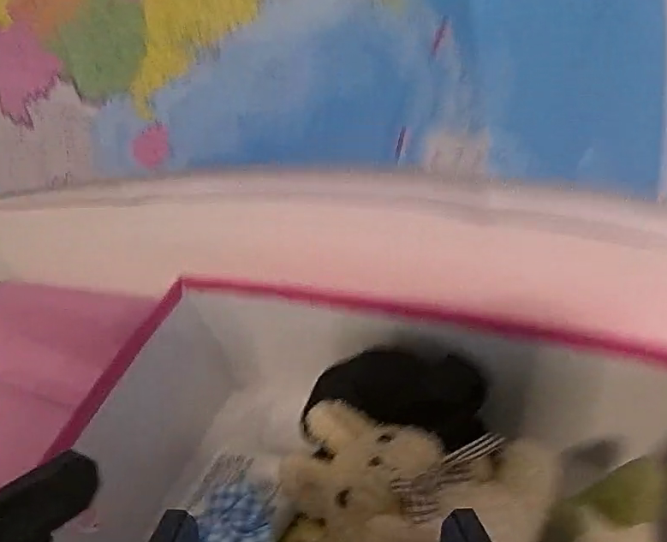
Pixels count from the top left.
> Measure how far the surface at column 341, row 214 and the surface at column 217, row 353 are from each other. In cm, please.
11.9 centimetres
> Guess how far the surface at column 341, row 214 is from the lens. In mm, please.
274 millimetres
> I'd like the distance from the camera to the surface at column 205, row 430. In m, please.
0.316 metres
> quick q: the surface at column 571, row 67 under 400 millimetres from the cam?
yes
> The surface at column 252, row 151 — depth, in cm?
27.6 centimetres
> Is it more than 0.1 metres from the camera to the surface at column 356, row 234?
yes
